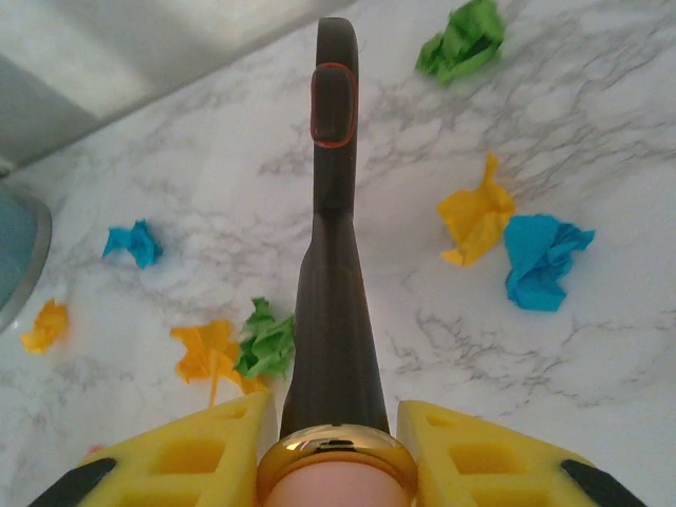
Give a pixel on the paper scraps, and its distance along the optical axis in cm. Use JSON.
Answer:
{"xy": [477, 217], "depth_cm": 26.7}

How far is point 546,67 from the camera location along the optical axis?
0.975 ft

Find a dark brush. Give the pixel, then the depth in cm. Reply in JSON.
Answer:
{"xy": [333, 264], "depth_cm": 12.3}

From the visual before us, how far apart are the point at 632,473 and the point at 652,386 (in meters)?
0.044

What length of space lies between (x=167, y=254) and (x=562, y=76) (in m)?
0.379

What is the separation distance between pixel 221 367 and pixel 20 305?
37.9cm

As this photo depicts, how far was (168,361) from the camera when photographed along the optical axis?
0.373m

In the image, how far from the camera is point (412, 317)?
0.282m

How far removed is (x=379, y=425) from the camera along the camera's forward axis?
0.080m

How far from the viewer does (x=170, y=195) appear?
0.454 meters

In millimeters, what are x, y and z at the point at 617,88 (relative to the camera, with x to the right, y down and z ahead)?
(183, -110, 269)

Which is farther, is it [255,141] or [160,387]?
[255,141]

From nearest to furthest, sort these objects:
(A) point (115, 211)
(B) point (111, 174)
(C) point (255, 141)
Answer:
1. (C) point (255, 141)
2. (A) point (115, 211)
3. (B) point (111, 174)

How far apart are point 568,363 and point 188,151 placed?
41.8 cm

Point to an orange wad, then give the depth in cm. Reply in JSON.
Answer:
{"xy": [206, 354], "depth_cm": 32.6}

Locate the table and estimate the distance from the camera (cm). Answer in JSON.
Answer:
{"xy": [592, 391], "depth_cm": 22.2}

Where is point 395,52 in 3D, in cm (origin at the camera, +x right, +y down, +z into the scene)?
(5.2, -18.3, 37.0)

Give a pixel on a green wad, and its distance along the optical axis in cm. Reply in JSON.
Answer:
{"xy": [266, 338], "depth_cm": 27.8}

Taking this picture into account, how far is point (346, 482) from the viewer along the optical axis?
66 millimetres

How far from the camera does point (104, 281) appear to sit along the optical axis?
45.9 cm

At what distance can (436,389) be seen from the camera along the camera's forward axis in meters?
0.259

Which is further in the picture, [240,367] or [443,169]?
[443,169]
